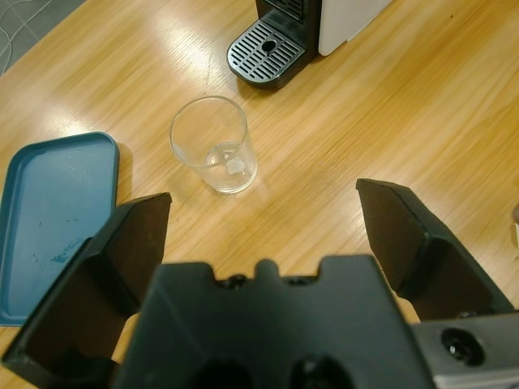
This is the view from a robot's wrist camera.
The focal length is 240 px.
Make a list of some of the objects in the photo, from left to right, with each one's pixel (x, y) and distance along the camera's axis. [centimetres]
1. blue tray: [58, 194], 31.6 cm
2. clear glass cup: [209, 135], 27.9 cm
3. black coffee machine: [286, 36], 29.7 cm

